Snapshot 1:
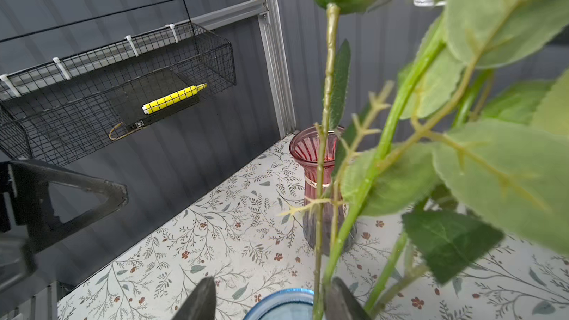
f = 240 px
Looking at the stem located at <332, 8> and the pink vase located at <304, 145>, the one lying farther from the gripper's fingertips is the pink vase.
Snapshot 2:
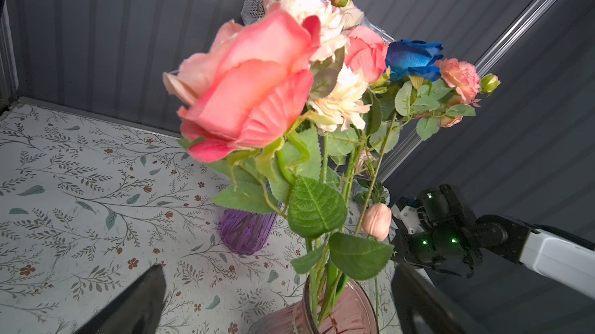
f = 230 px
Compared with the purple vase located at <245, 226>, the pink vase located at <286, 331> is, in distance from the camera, closer.
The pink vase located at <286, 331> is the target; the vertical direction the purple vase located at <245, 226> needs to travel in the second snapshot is down.
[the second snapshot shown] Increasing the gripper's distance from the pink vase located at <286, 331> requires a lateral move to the left.
